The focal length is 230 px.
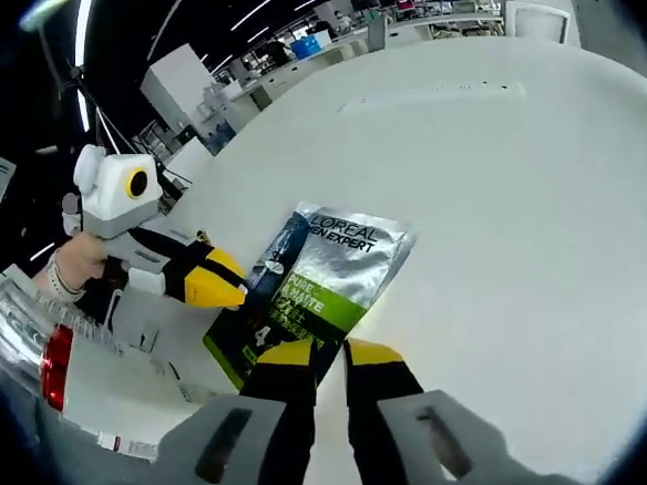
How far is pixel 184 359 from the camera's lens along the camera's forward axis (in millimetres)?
176

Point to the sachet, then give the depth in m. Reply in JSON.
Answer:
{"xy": [319, 275], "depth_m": 0.160}

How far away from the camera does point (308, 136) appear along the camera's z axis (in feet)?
1.08

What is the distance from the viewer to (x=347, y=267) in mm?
154

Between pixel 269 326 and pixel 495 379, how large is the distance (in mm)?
142

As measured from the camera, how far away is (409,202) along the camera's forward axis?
0.16 m

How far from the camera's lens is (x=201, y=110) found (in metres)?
3.29

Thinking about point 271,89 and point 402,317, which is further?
point 271,89

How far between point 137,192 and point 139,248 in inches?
1.92

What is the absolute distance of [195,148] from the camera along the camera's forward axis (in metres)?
1.73

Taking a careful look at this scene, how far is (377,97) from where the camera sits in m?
0.31

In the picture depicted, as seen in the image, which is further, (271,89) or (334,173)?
(271,89)

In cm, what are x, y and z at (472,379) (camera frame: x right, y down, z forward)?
(6.8, 6.5, 7.9)

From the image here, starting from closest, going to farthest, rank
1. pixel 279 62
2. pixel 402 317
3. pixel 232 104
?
pixel 402 317 → pixel 232 104 → pixel 279 62

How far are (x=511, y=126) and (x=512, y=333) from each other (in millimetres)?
191

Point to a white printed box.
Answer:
[108, 395]

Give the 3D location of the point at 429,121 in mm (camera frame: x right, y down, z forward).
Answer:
(114, -131, 210)

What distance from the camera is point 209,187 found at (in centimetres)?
43.0

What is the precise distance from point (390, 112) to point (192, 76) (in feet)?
15.43
